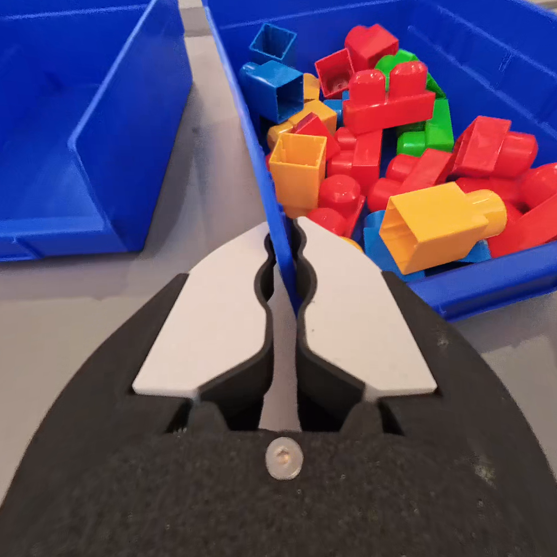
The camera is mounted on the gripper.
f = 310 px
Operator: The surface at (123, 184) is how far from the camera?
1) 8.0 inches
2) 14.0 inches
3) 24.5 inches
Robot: 1
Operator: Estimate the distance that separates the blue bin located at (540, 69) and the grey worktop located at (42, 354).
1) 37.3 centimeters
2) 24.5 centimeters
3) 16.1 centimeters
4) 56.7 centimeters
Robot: 1
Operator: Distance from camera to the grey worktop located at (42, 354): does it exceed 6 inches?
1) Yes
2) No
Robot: 1
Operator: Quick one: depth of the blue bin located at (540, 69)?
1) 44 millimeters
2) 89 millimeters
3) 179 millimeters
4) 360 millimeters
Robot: 3
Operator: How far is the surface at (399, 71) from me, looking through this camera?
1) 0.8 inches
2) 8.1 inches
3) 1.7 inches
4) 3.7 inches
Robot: 2
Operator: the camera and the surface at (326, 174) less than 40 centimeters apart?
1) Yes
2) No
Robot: 1
